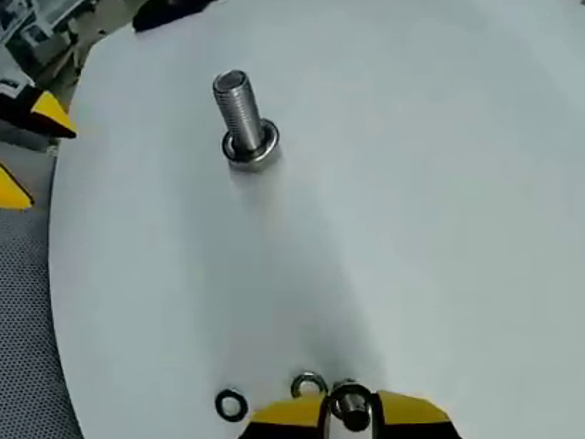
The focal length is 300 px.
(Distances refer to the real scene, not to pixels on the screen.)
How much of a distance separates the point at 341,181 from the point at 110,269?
0.170 meters

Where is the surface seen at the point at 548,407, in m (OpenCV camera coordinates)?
(0.162, 0.116, 0.110)

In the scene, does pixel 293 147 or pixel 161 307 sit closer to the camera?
pixel 161 307

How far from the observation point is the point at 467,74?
0.218m

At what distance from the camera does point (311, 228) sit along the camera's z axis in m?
0.175

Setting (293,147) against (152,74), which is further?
(152,74)

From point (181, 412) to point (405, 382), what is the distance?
0.434 feet

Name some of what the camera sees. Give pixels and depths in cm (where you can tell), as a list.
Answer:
- washer (351, 405)
- stud (239, 117): 15.5 cm

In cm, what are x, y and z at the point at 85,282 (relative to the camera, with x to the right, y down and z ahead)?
(-15.7, 3.9, 18.2)

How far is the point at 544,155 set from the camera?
0.588ft

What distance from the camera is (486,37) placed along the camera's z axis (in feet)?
0.803

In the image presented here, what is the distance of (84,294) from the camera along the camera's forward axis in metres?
0.179

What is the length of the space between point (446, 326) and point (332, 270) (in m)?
0.072

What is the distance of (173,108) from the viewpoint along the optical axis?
0.232m

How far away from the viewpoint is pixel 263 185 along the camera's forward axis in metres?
0.190

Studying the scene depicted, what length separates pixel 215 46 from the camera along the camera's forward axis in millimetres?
264

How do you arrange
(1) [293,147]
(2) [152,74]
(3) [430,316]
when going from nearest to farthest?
(3) [430,316] < (1) [293,147] < (2) [152,74]
